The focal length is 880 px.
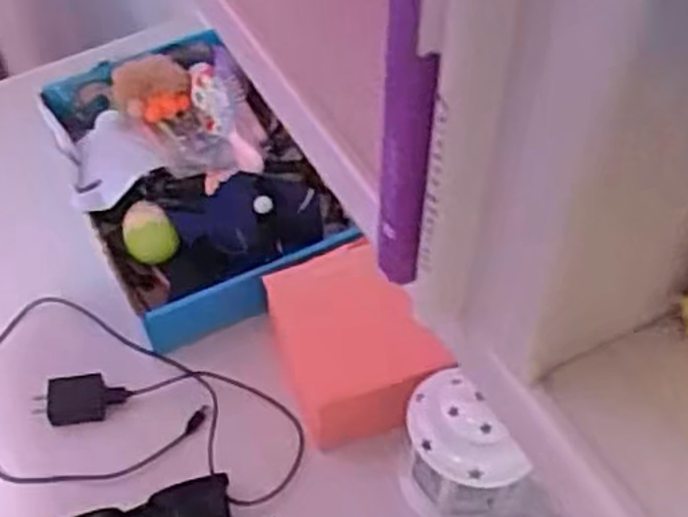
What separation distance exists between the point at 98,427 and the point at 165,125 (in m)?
0.29

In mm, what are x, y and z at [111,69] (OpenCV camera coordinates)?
(-226, -184, 828)

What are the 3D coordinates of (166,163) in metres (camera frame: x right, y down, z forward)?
(-0.168, -0.090, 0.820)

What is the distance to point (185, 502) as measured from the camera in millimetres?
656

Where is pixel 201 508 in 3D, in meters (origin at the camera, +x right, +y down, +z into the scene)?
(-0.106, 0.183, 0.657)

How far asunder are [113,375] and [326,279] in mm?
194

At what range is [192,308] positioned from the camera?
716 mm

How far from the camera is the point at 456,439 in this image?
1.986 ft

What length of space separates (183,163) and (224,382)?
22.1 cm

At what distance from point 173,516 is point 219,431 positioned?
75 mm

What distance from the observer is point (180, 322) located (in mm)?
725

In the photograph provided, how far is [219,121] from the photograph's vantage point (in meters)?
0.82

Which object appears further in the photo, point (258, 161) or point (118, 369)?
point (258, 161)

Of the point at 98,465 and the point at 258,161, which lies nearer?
the point at 98,465

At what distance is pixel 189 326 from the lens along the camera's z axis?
0.73m

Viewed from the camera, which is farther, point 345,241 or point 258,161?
point 258,161

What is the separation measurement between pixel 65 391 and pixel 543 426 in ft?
1.97

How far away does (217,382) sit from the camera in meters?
0.71

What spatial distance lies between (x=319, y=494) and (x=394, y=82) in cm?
56.7

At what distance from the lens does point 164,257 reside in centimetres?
78.4

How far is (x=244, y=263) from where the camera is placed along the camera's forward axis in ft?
2.43
